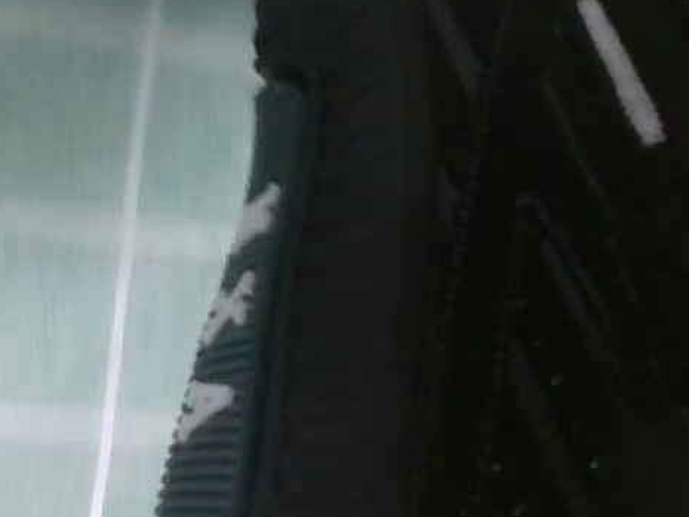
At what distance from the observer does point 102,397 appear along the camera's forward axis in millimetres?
295

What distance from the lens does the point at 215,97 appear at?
1.011ft

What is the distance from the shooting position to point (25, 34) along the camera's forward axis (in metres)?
0.288

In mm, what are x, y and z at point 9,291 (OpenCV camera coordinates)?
(-72, 7, 285)

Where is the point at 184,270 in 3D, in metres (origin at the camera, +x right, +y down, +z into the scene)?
(-0.036, 0.003, 0.305)

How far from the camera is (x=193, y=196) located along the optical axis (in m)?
0.305

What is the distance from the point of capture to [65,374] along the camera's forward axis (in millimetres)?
291

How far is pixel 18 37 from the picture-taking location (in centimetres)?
28.7

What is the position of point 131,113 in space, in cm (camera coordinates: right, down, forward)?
(-4.8, -3.3, 29.9)

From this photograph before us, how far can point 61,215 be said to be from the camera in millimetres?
291

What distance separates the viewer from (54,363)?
29.0cm

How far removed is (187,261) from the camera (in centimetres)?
30.5
